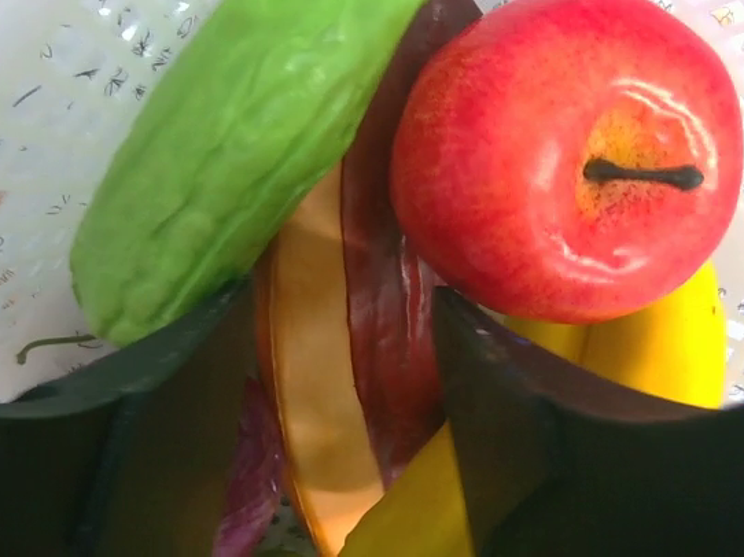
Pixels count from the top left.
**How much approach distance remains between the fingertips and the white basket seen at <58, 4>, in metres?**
0.068

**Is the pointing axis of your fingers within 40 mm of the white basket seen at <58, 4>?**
No.

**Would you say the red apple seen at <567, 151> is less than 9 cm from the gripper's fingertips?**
Yes.

